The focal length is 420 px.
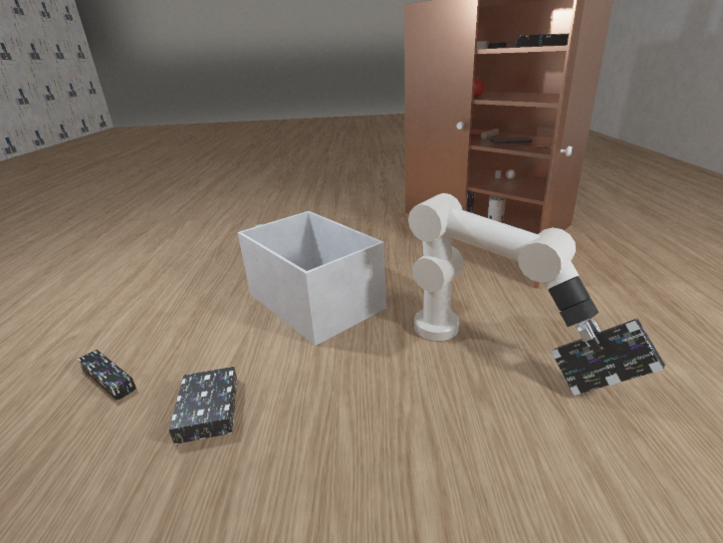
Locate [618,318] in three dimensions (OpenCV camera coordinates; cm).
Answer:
(72.3, 13.2, 115.7)

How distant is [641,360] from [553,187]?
54.2cm

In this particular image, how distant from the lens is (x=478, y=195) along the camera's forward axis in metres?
2.035

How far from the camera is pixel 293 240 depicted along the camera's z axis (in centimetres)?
141.9

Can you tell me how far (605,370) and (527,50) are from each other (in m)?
1.061

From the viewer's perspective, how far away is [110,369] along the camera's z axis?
1029mm

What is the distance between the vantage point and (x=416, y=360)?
1.050 meters

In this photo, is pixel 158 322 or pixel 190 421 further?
pixel 158 322

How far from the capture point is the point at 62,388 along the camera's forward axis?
1.035 metres

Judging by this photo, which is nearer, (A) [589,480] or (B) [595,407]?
(A) [589,480]

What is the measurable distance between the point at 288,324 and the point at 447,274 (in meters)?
0.490

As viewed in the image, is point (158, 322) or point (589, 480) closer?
point (589, 480)

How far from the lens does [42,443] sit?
887mm

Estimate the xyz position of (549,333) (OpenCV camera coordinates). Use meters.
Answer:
(0.506, 0.166, 1.115)

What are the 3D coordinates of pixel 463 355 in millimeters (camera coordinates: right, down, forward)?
(259, 212, 1056)

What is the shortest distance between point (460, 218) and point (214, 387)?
0.676 metres

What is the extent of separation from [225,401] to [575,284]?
78.5cm

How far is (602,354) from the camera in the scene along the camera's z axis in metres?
0.855

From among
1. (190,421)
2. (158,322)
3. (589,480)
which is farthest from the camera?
(158,322)

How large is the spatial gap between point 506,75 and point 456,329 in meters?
1.206

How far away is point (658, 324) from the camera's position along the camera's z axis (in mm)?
1122

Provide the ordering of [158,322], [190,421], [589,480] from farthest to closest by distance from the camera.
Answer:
[158,322]
[190,421]
[589,480]

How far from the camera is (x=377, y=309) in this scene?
1.244m
